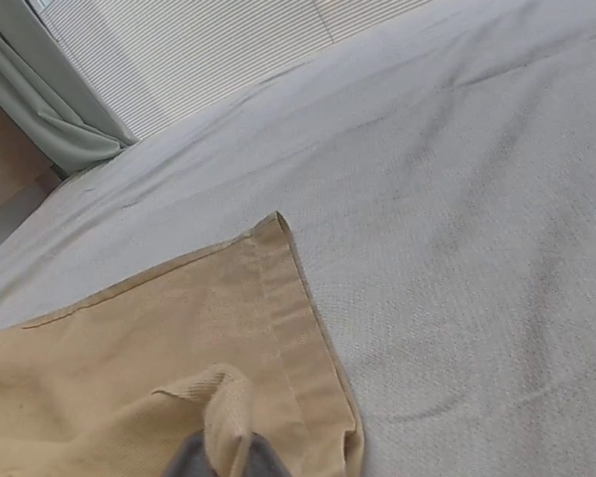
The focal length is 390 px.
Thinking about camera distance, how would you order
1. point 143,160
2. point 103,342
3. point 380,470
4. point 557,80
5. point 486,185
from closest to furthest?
point 380,470 < point 486,185 < point 103,342 < point 557,80 < point 143,160

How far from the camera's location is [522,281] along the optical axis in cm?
16.0

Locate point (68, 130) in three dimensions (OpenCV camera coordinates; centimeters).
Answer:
(-72.0, -34.7, 106.1)

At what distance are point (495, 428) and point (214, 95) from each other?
124.0cm

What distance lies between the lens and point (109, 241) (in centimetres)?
45.8

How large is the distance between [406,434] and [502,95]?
0.931 feet

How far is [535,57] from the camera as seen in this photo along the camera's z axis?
330 millimetres

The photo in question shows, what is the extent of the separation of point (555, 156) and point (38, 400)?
1.217 ft

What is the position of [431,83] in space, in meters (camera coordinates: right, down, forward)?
(0.145, -0.161, 0.391)

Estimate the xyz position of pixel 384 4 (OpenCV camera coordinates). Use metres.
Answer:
(0.267, -0.652, 0.998)

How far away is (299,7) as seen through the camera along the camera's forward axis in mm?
1025

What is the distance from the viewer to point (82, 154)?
1.093 m

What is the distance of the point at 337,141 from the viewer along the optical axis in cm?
37.9

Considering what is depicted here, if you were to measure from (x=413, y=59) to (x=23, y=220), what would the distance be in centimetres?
121.2

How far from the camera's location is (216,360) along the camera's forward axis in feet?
0.647

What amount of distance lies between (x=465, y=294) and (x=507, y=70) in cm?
27.6

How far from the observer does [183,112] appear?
4.034 feet

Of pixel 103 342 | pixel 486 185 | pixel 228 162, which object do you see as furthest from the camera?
pixel 228 162

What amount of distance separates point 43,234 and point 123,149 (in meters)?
0.545

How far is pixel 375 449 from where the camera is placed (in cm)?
13.1

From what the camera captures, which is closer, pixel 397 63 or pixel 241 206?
pixel 241 206

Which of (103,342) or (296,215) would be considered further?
(296,215)

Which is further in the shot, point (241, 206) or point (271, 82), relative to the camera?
point (271, 82)
